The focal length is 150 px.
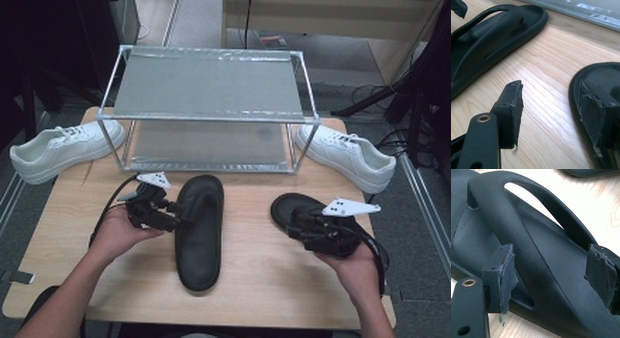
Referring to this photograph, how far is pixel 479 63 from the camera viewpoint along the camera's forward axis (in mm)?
232

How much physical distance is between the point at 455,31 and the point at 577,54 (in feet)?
0.671

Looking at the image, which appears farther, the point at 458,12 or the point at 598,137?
the point at 458,12

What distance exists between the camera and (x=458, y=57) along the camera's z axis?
9.97 inches

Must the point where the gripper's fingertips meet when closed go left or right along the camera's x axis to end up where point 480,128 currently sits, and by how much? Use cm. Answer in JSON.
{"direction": "left", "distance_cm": 3.4}

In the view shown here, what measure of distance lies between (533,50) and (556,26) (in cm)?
7.2

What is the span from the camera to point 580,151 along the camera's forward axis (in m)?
0.161

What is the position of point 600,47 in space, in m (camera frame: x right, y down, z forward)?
(0.103, -0.058, 0.238)

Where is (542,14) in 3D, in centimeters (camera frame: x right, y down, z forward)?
(1.3, -13.3, 29.0)

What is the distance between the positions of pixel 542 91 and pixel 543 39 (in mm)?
110

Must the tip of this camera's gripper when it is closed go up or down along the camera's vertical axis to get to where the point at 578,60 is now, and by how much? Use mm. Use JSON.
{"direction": "up", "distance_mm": 42}

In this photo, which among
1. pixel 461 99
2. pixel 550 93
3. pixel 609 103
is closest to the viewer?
pixel 609 103

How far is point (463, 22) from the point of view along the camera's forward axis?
1.222 feet

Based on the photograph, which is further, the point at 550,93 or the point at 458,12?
the point at 458,12

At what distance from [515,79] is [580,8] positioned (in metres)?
0.196

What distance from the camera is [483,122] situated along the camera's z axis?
67mm

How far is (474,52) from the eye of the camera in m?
0.221

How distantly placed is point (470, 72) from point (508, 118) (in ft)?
0.592

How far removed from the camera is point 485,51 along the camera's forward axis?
0.756ft

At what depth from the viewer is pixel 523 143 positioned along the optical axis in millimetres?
179

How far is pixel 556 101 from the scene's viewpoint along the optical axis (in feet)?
0.659

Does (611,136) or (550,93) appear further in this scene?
(550,93)

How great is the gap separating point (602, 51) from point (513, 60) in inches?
5.63

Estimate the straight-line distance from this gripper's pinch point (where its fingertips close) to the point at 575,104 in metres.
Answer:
0.080

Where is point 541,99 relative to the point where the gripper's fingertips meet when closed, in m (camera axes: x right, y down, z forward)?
(-0.003, 0.014, 0.095)

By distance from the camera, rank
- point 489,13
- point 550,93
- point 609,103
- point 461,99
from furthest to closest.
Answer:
point 489,13, point 461,99, point 550,93, point 609,103

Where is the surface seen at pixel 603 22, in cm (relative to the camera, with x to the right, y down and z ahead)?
(11.7, -10.6, 25.9)
